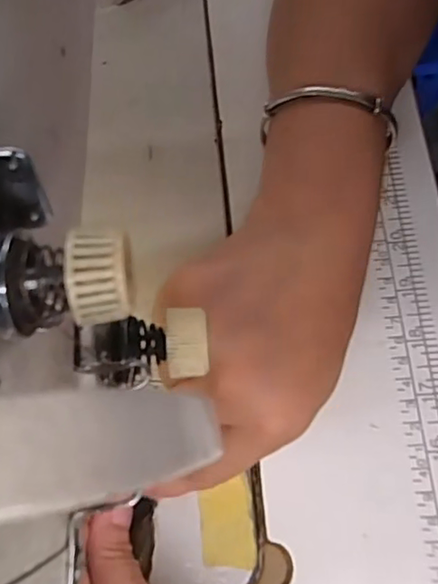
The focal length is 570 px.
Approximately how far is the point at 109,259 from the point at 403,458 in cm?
24.1

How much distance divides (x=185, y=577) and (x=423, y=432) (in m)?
0.129

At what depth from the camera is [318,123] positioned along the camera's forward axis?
253 millimetres

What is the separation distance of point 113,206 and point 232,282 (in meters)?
0.123

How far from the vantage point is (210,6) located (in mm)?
336

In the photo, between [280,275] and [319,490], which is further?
[319,490]

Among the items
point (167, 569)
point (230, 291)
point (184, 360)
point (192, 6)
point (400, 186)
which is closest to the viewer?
point (184, 360)

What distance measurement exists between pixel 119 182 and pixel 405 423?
0.194 meters

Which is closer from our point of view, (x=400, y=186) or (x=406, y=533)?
(x=406, y=533)

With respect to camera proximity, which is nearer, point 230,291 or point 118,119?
point 230,291

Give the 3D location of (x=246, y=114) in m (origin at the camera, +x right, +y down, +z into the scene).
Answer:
(0.016, -0.104, 0.323)

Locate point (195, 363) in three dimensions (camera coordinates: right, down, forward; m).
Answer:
(-0.007, 0.020, 0.168)

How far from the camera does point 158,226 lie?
311mm

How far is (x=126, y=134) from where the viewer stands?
12.53 inches

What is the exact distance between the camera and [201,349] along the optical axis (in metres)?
0.168

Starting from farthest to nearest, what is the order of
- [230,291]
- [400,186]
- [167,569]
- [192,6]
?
[192,6], [400,186], [167,569], [230,291]

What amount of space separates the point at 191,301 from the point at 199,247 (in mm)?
89

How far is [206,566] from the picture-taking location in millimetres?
275

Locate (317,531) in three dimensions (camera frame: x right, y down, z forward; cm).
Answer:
(4.3, 10.7, 28.0)

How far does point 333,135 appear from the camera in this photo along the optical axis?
0.827 feet

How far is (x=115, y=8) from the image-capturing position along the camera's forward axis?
0.330 metres

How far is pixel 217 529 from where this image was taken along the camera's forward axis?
0.278 meters

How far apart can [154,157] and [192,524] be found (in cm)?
18.8
